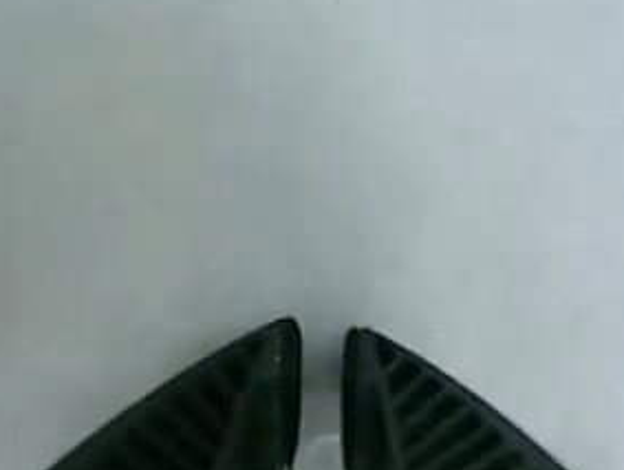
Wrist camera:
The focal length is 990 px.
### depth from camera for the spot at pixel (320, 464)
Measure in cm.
15.3

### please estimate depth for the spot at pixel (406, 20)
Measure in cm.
13.2

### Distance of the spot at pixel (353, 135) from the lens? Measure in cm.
13.7

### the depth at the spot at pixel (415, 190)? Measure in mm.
139

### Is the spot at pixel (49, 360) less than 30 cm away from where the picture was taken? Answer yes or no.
yes

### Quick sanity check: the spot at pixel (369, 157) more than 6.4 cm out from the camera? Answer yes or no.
yes

